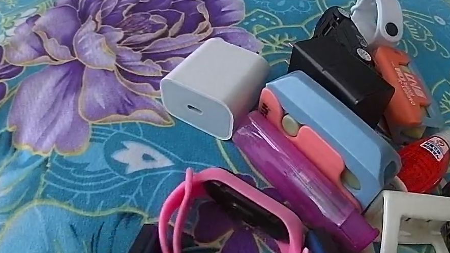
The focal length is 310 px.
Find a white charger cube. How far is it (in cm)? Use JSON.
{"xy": [217, 83], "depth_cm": 14.4}
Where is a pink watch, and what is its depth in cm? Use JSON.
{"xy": [226, 188], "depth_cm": 12.4}
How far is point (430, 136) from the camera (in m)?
0.153
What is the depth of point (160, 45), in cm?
19.7
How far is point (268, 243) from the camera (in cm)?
12.3
